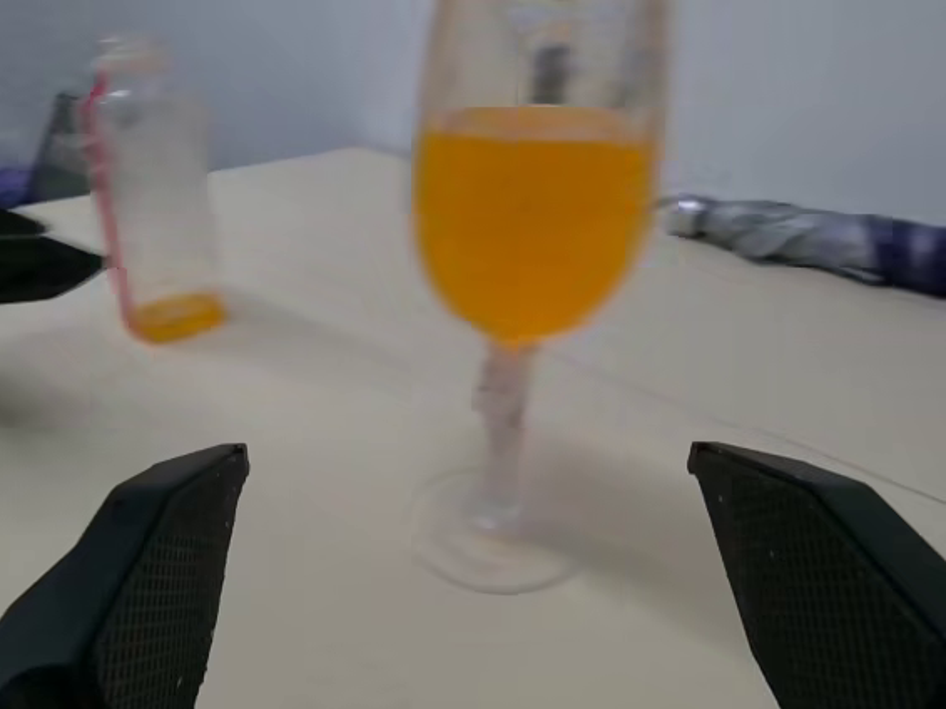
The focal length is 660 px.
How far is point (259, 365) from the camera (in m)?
0.38
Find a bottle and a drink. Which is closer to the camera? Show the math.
Bottle: at (146, 149), depth: about 35.1 cm
Drink: at (535, 193), depth: about 16.9 cm
Compare the depths: 16.9 < 35.1
Closer: drink
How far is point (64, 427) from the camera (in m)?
0.32
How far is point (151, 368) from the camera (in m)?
0.37
